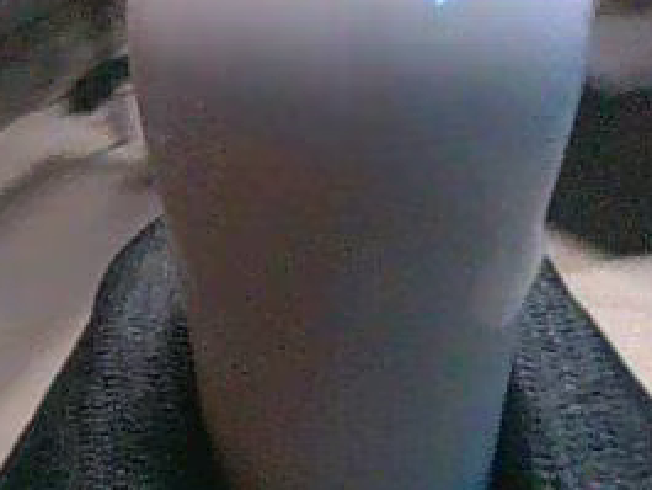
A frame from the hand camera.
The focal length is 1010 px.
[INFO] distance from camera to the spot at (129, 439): 62 millimeters
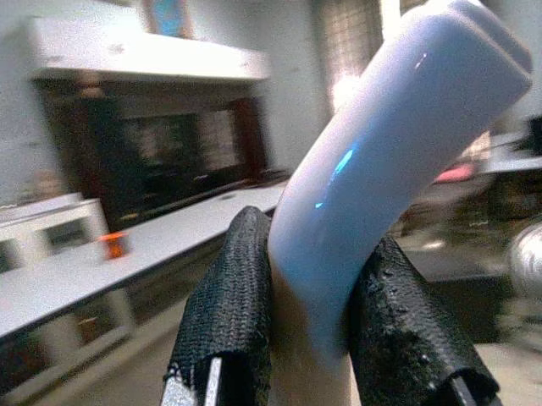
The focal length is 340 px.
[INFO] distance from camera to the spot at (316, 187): 68 millimeters
